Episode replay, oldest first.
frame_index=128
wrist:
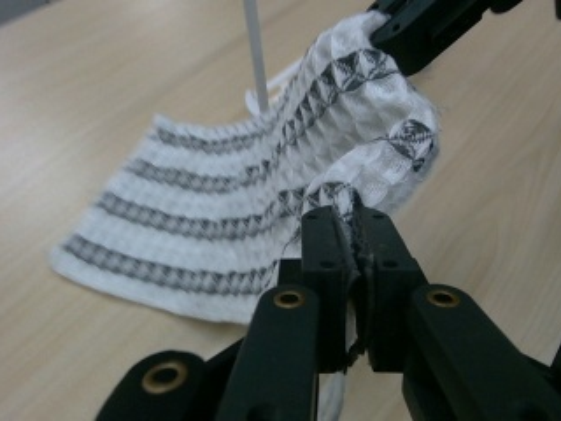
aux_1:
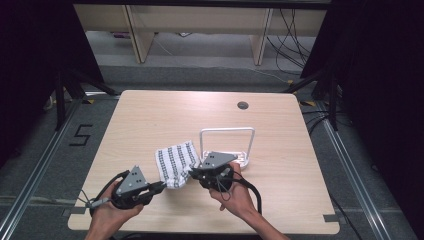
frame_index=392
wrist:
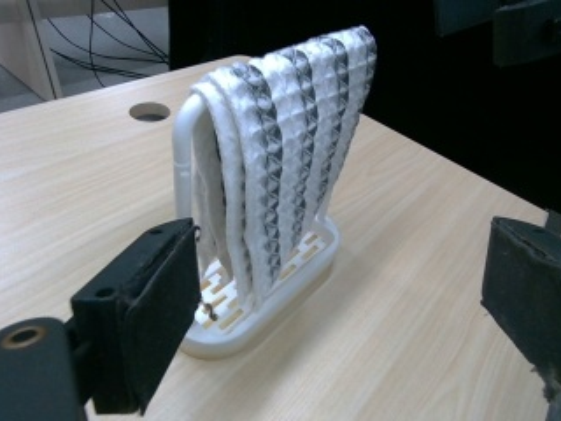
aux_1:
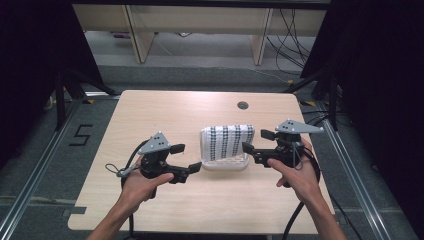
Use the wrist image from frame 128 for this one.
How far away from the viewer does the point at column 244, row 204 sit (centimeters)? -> The camera is 26.2 cm from the point at column 244, row 204.
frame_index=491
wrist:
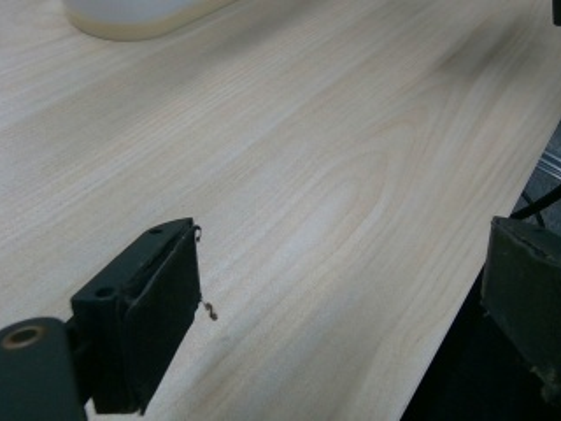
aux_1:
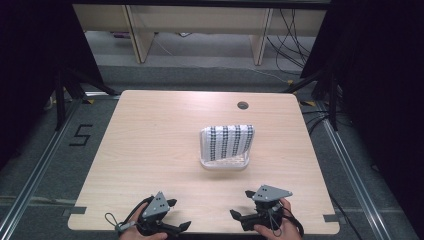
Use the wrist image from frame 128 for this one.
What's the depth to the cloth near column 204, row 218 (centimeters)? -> About 26.0 cm.
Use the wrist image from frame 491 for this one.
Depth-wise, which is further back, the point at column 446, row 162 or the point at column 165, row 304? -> The more distant is the point at column 446, row 162.
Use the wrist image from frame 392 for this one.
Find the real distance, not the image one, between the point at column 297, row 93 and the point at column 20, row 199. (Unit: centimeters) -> It comes to 30.3 cm.
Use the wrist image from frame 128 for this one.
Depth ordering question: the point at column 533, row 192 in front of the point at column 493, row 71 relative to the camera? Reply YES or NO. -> YES
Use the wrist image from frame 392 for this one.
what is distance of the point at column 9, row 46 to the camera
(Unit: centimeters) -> About 160.4 cm.
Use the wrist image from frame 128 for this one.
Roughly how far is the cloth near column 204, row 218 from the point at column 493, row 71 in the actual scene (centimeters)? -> I'd say 27.9 cm.
